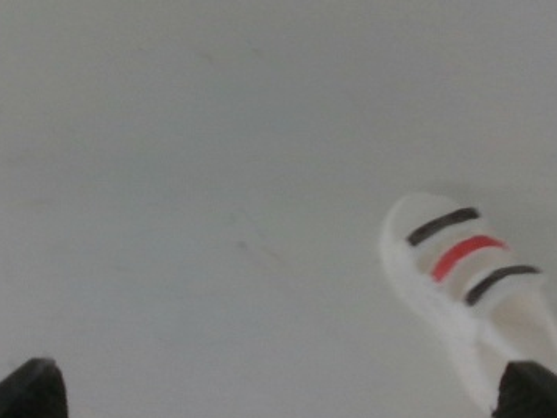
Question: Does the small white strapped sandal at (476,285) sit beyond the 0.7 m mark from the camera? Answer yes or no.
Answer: no

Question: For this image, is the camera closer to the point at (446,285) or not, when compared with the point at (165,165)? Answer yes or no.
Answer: yes

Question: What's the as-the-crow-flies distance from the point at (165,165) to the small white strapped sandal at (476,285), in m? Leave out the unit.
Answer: 0.189

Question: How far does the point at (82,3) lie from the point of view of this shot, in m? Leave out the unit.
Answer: 0.473

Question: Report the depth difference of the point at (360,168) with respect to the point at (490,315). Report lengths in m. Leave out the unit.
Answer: 0.091

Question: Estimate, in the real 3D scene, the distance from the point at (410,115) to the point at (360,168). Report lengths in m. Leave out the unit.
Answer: 0.051

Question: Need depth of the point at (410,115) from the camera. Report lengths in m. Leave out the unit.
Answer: 0.443

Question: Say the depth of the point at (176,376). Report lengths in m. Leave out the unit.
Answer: 0.357

